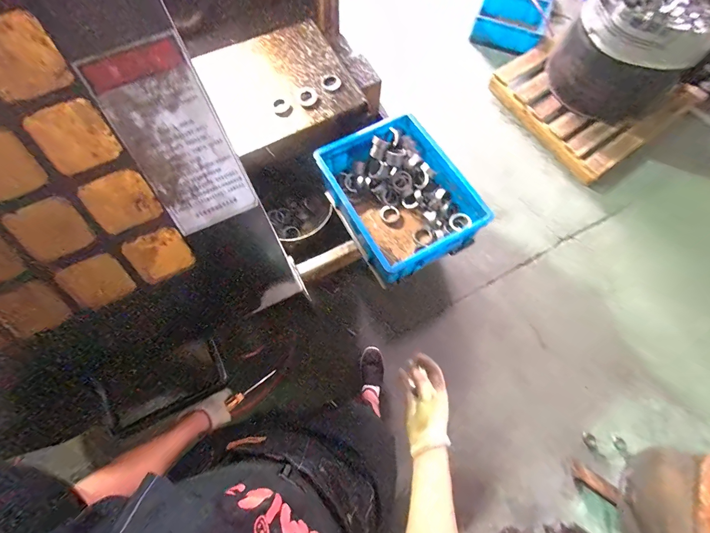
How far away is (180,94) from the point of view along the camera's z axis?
31.2 cm

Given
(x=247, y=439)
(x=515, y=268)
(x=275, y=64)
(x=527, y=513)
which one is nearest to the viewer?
(x=247, y=439)

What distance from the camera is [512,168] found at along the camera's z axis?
4.982ft

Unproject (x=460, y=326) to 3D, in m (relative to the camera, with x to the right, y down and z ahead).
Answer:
(0.495, 0.282, 1.539)

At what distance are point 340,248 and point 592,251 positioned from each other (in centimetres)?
141.8

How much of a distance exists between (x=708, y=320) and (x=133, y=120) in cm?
231.7

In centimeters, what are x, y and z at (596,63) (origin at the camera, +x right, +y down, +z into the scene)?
(116.6, -97.9, 158.4)

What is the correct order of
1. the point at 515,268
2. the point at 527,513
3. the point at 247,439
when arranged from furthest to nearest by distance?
the point at 515,268 → the point at 527,513 → the point at 247,439

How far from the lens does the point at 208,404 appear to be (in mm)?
652

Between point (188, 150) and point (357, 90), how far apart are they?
586 millimetres

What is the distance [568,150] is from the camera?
1.68 m

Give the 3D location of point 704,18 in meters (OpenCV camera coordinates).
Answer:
(1.470, -1.042, 1.380)

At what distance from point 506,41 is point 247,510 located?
232.8 cm

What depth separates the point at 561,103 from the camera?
5.684 feet

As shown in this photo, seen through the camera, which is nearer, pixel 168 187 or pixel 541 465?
pixel 168 187

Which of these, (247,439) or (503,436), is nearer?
(247,439)

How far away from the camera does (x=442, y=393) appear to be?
545 mm

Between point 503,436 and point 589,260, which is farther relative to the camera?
point 589,260

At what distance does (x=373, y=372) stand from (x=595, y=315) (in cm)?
92.7

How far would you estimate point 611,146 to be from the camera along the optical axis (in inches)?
61.99

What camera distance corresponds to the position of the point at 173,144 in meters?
0.33

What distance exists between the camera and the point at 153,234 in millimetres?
354

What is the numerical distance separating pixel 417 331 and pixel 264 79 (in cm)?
122.0
